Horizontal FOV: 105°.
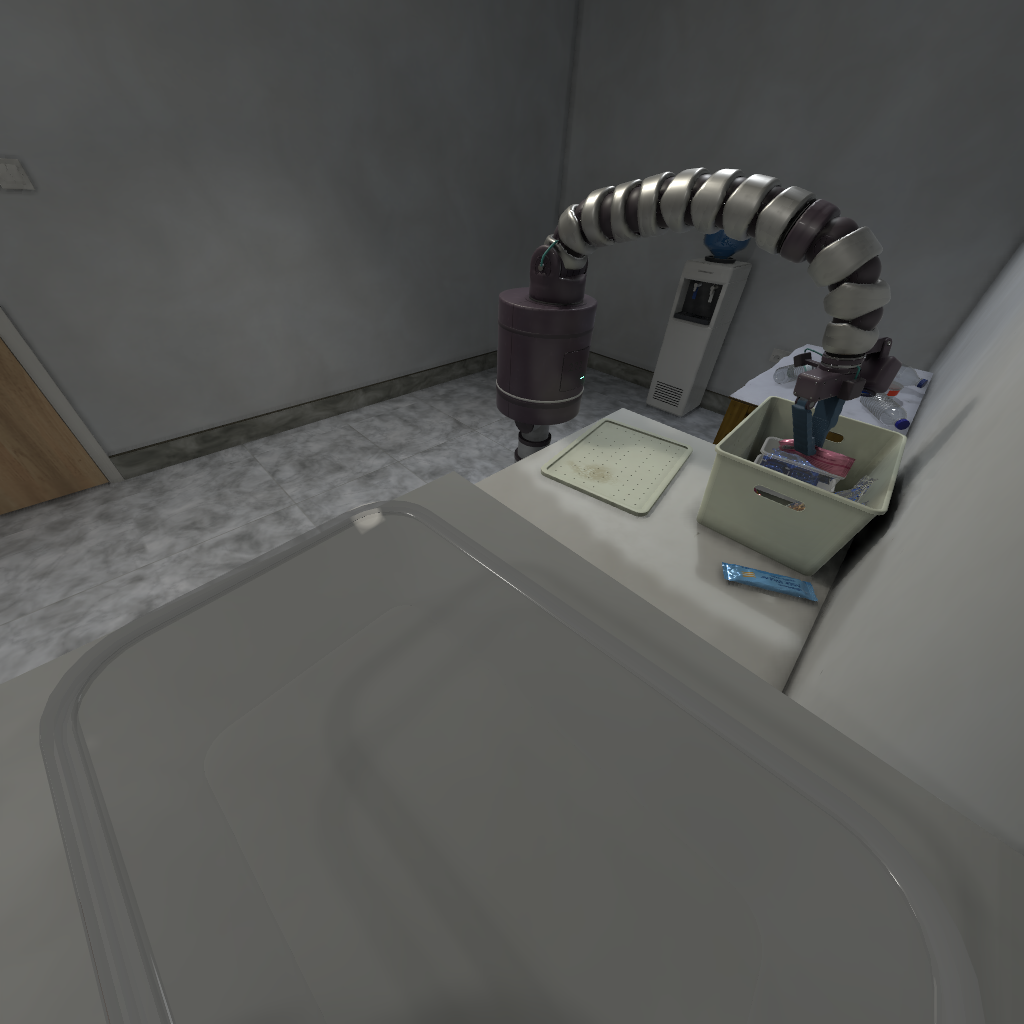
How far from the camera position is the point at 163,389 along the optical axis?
2027 millimetres

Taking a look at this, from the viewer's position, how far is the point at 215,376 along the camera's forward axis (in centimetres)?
215.7

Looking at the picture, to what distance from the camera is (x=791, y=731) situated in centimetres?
15.0

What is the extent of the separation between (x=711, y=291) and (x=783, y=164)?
27.18 inches

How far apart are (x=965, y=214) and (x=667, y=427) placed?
2.075m

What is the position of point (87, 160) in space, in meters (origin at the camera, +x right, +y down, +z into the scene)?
(-1.659, -1.374, 1.535)

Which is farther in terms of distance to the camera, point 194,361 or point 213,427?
point 213,427

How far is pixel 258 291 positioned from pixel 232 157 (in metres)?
0.545

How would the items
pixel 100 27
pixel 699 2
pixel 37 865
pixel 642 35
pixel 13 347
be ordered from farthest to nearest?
pixel 642 35 → pixel 699 2 → pixel 13 347 → pixel 100 27 → pixel 37 865

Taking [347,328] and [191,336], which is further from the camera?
[347,328]

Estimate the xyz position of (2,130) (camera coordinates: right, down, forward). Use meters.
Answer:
(-1.793, -1.342, 1.382)

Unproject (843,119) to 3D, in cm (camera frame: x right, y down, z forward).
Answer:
(169.7, -201.0, 201.0)

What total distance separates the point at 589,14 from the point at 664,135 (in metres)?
0.932

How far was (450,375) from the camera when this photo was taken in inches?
129.22

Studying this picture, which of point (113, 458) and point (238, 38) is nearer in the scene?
point (238, 38)

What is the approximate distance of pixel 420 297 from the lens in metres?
2.776

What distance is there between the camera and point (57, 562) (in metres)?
1.643

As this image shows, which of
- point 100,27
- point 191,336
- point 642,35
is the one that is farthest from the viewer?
point 642,35

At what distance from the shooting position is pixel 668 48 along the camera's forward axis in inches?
93.03

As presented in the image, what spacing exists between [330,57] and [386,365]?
1.473 m

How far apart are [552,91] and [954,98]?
2236mm

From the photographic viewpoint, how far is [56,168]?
4.903 feet

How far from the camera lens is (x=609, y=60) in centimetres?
259.2
